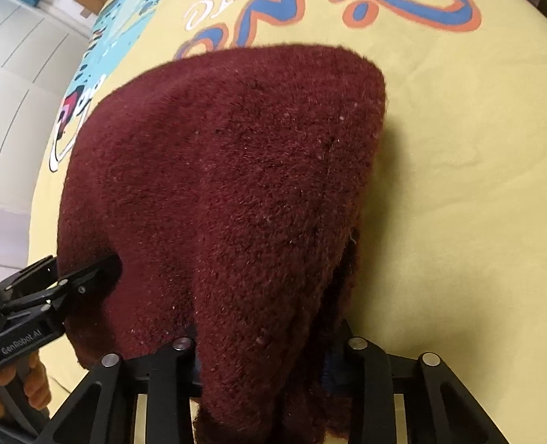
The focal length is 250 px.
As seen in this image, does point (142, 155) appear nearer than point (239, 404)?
No

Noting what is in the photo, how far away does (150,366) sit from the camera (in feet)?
0.20

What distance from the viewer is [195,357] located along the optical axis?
0.07 meters

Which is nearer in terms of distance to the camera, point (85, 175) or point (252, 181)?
point (252, 181)

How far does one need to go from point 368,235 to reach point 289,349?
0.254ft

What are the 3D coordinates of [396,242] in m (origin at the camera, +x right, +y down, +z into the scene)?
(0.066, 0.011, 0.121)

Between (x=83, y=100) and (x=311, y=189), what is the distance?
673 mm

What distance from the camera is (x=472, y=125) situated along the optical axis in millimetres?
108

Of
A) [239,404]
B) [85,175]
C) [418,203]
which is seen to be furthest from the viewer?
[85,175]

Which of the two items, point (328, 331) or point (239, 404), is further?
point (328, 331)

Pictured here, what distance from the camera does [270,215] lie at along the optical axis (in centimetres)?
7.7

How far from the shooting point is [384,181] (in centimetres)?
12.8

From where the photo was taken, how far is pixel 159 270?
0.13 metres

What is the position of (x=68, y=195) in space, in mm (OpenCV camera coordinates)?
(-163, -23, 147)

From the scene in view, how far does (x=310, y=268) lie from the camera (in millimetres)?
77

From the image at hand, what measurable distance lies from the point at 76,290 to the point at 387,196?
0.646ft

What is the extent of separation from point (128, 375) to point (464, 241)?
0.537 ft

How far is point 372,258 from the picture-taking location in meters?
0.12

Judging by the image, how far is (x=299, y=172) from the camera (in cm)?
7.9

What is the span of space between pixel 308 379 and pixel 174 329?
7.7 cm

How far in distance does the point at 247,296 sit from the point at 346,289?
4.3cm

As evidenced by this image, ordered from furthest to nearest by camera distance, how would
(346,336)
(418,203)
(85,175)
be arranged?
(85,175), (418,203), (346,336)

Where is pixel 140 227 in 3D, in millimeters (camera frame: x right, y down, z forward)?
(-76, 2, 126)
